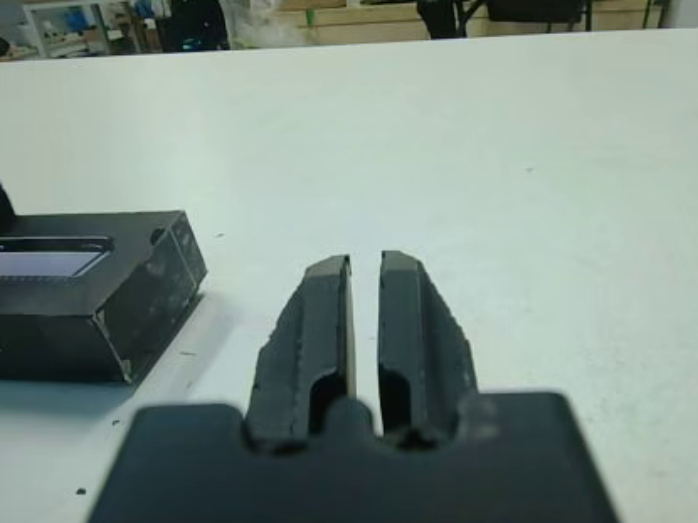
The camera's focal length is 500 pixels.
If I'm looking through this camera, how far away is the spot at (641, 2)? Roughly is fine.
216cm.
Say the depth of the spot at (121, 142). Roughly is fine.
35cm.
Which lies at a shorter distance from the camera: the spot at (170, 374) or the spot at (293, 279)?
The spot at (170, 374).
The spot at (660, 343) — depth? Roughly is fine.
13cm.
